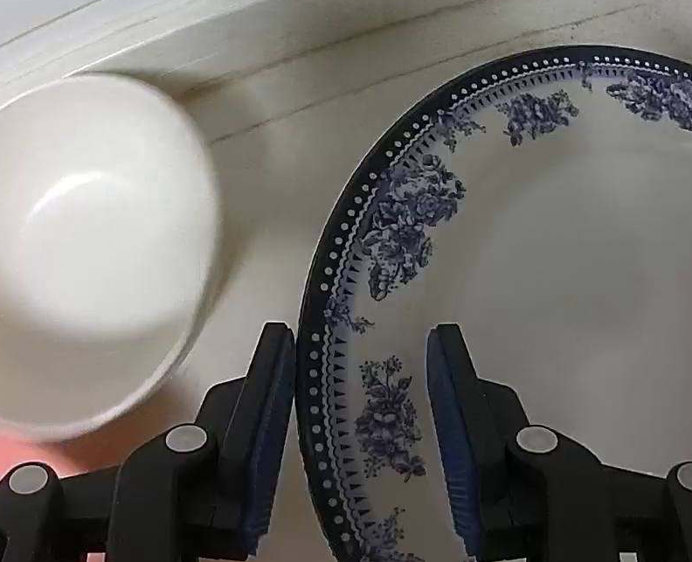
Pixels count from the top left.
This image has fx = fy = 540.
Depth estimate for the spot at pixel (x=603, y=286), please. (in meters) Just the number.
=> 0.16
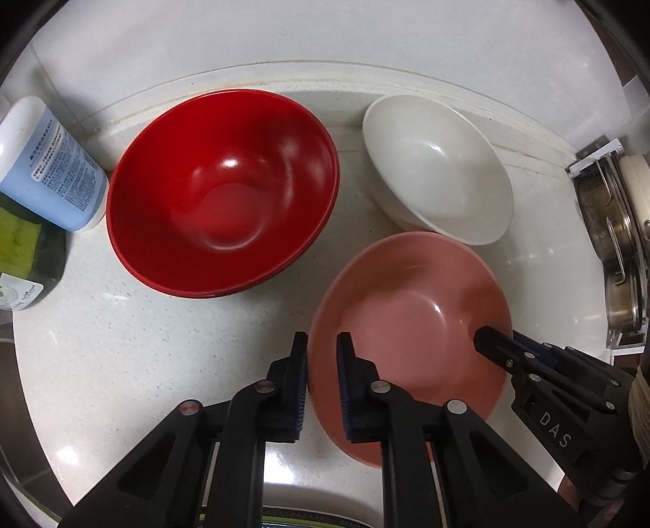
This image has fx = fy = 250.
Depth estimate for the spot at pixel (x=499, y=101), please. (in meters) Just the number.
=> 0.17
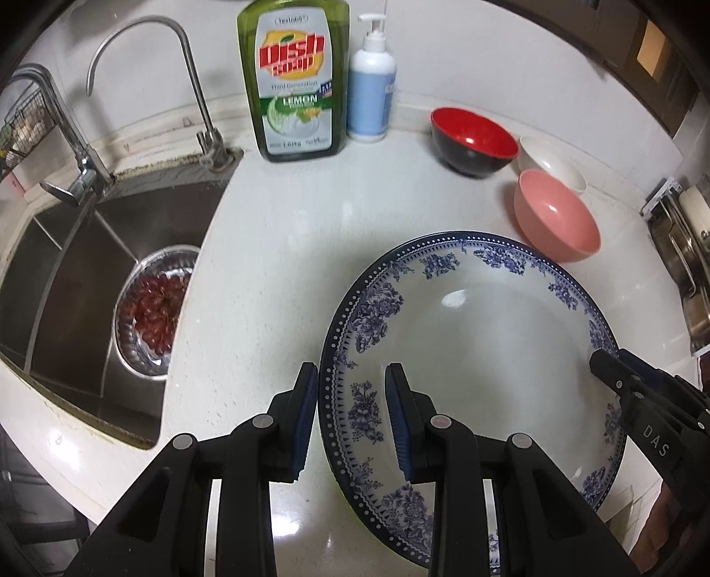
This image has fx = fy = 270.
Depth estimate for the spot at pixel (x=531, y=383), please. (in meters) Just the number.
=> 0.15
